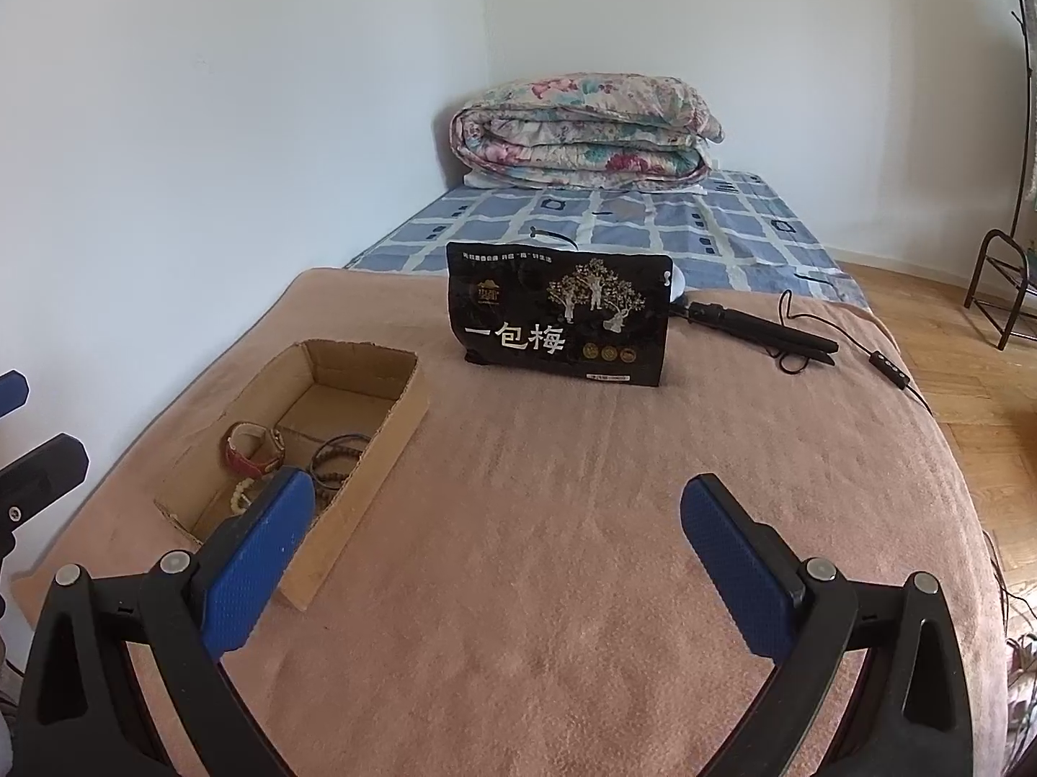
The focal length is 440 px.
[INFO] estimated 3D distance, the floral quilt located at <588, 128> to the black snack pouch located at <571, 313>: 85 centimetres
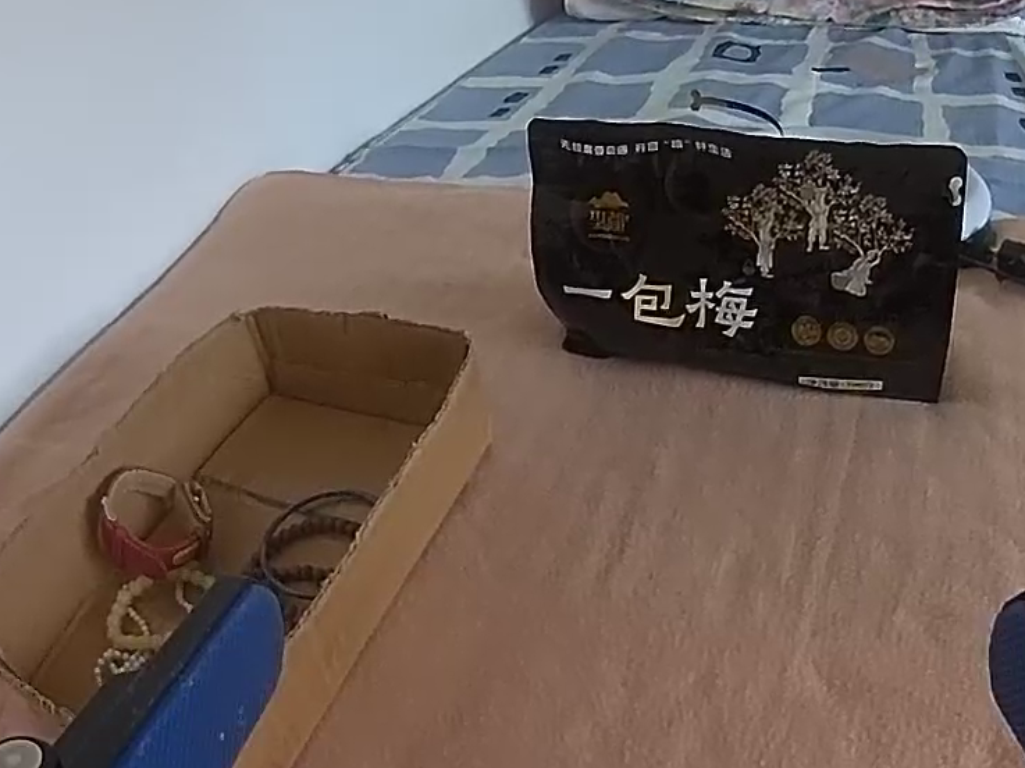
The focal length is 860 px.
[INFO] estimated 3D distance, the black snack pouch located at <757, 255> to the cardboard box located at <285, 406>: 29 centimetres
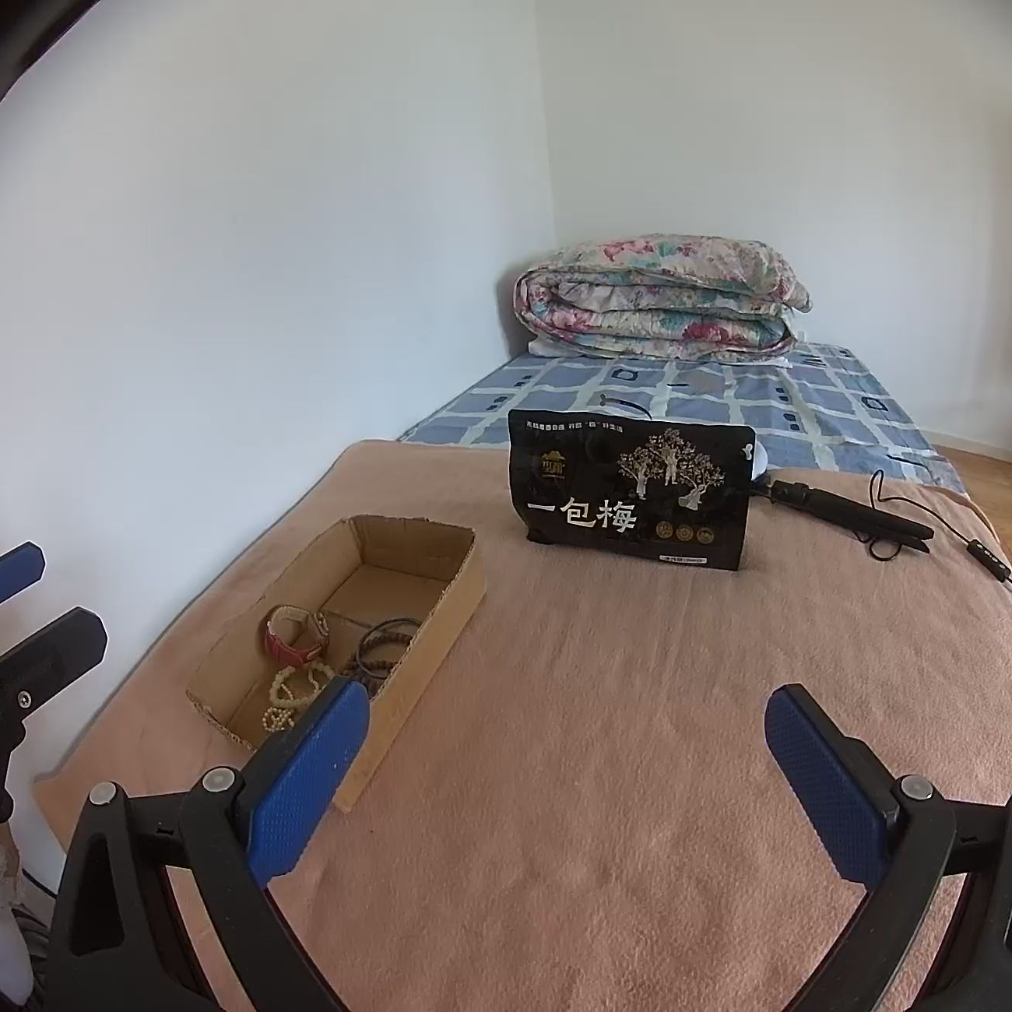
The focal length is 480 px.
[INFO] estimated 3D distance, the red watch located at <306, 651> to the black snack pouch located at <634, 486>: 33 centimetres
